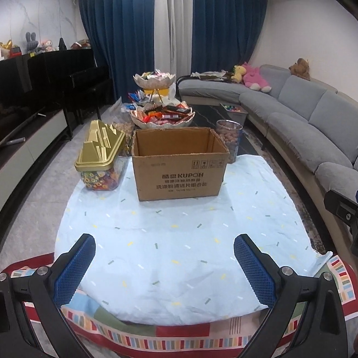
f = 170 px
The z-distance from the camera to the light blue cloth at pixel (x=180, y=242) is 14.9 inches.
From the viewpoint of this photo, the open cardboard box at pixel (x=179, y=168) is 15.9 inches away.
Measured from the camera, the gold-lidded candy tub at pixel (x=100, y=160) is 17.1 inches away.
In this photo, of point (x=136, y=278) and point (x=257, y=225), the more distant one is point (x=257, y=225).
